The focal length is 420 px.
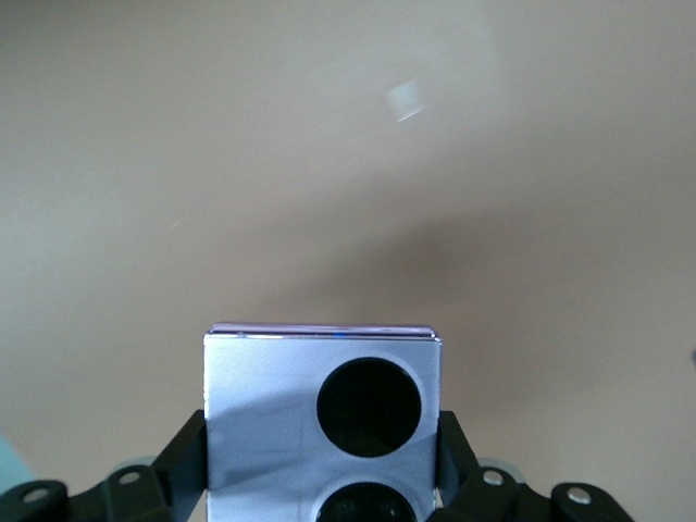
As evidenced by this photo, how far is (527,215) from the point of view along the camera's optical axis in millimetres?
424

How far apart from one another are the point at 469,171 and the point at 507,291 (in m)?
0.136

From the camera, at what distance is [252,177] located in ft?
1.449

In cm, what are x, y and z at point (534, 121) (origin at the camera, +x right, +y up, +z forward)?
(17.3, 13.7, 39.6)

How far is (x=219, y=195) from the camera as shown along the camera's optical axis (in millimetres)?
451

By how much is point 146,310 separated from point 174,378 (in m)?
0.097

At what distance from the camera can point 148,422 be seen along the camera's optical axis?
55.9 cm

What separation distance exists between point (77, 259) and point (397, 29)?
43.5cm

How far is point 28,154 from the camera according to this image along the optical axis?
459 millimetres

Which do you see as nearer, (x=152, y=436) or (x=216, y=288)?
(x=216, y=288)

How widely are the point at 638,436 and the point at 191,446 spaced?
0.546 meters

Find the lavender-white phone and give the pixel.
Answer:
[322,418]

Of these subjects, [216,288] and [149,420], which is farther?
[149,420]

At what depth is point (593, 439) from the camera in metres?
0.497

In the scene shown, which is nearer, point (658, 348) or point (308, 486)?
point (308, 486)

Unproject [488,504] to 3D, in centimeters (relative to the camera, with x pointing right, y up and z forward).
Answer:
(3.2, -5.6, 9.8)

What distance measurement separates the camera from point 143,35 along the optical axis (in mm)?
407

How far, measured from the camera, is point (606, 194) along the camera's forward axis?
1.342 feet
